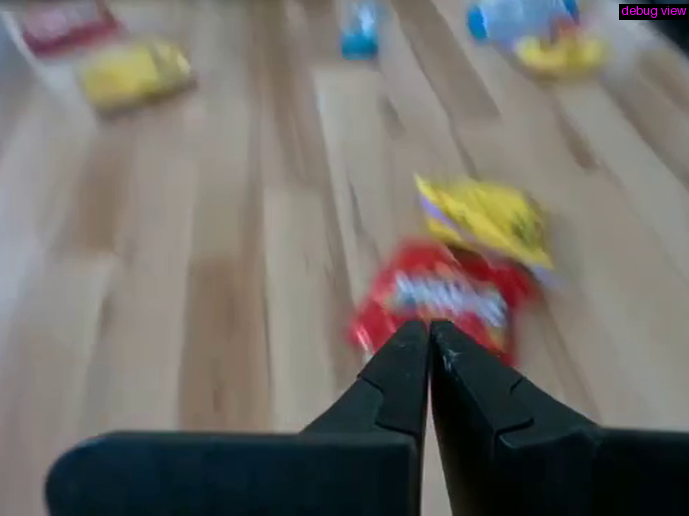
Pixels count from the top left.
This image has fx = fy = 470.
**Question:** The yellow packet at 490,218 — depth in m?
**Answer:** Approximately 0.241 metres.

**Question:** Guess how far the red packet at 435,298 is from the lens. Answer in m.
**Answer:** 0.225 metres, roughly.

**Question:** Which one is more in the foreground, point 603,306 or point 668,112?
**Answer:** Going with point 603,306.

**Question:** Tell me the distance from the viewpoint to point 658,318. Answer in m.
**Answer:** Its depth is about 0.223 metres.

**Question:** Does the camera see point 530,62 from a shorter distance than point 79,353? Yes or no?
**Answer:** No.

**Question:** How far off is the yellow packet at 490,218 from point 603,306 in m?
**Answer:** 0.075 metres

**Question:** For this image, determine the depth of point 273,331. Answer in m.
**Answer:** 0.239 metres or so.

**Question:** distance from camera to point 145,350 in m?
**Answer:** It's about 0.238 metres away.

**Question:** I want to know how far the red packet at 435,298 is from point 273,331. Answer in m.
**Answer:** approx 0.083 metres

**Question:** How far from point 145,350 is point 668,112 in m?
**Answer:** approx 0.385 metres

